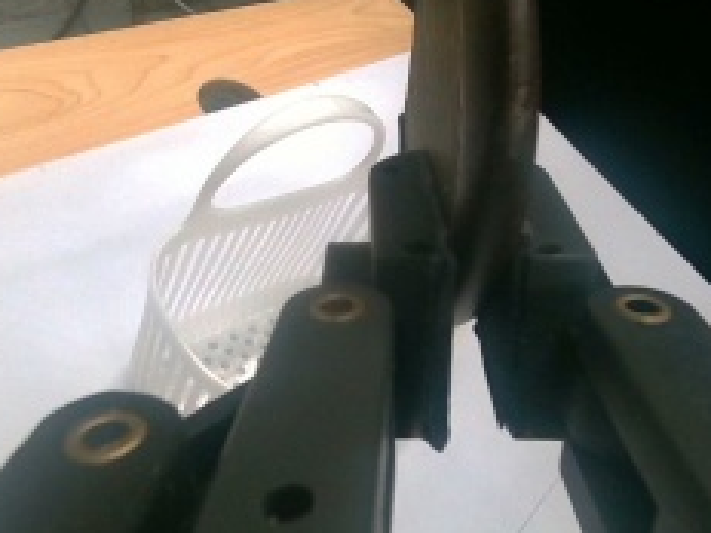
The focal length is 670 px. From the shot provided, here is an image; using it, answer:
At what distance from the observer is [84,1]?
4.239 feet

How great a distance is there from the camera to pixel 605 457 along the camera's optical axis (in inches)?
3.04

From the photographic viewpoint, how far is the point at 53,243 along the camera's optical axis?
0.327 meters

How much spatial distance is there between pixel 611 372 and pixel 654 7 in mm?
1088

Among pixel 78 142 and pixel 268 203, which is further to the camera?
pixel 78 142

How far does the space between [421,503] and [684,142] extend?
0.921 metres

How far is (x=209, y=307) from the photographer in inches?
12.83

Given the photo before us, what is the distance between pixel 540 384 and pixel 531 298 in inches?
0.50

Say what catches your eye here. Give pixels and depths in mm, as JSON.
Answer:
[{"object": "basket", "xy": [249, 274], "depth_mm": 320}]

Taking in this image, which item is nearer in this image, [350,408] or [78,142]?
[350,408]

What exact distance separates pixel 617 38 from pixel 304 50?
0.716 meters

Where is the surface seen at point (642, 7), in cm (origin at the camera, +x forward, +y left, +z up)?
(99.6, -44.4, 40.1)

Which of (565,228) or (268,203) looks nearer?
(565,228)

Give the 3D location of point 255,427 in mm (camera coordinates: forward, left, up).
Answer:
(64, 9, -15)

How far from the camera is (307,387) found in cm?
6.9

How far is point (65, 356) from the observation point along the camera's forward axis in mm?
299

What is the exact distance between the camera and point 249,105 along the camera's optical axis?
1.421ft

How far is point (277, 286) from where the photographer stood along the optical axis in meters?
0.354
